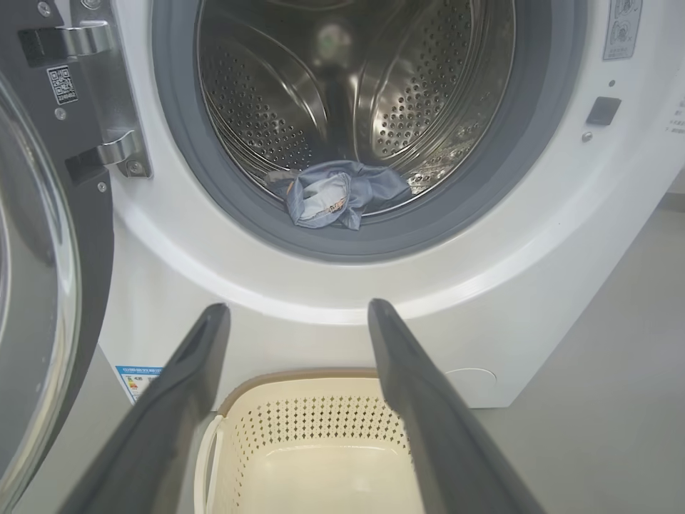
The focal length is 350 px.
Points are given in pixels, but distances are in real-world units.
Pixel (191,249) lies at a distance from pixel (165,348) of about 14.8 centimeters.
The scene depth at pixel (150,38) is 22.3 centimeters.
Of pixel (191,249) and pixel (670,470), the one with the larger depth is pixel (670,470).
